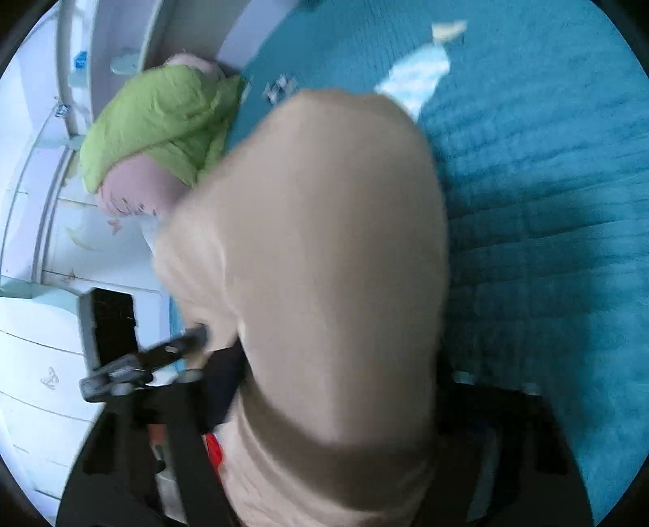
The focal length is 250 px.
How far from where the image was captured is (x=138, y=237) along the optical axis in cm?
106.5

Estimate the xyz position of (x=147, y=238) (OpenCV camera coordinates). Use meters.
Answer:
(-0.715, -0.101, 0.831)

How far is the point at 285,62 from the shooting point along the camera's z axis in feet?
1.23

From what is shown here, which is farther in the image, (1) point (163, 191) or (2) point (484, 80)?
(1) point (163, 191)

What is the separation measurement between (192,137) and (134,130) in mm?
183

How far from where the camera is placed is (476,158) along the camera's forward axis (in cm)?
11.2

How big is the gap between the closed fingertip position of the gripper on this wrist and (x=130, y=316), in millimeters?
248

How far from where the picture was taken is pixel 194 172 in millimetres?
599

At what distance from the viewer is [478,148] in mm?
110

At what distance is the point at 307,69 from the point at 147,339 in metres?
1.32

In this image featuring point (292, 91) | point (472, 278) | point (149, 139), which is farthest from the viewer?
point (149, 139)

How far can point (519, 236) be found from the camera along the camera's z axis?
93 mm

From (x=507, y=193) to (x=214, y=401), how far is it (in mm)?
155

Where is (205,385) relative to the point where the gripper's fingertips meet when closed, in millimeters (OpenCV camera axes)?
(-42, 5, -57)

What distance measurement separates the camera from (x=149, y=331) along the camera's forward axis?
1.02 meters

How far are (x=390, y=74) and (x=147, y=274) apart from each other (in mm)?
1369

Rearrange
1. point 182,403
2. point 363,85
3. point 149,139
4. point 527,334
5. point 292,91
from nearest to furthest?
point 182,403
point 527,334
point 363,85
point 292,91
point 149,139

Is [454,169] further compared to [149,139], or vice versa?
[149,139]

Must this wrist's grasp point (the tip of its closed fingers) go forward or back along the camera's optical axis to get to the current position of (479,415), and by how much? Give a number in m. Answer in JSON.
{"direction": "back", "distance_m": 0.075}

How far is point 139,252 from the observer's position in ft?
3.49

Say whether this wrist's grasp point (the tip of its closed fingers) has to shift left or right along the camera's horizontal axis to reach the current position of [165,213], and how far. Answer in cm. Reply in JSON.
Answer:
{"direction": "left", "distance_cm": 44.2}

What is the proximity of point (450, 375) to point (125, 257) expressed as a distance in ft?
4.75

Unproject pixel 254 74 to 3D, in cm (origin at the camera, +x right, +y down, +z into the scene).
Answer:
(-20.7, -56.7, 57.0)

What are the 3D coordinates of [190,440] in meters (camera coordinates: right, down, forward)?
(-0.035, 0.046, 0.046)

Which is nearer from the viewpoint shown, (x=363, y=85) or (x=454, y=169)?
(x=454, y=169)

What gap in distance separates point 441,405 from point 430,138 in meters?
0.15

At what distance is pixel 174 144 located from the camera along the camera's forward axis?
526 mm
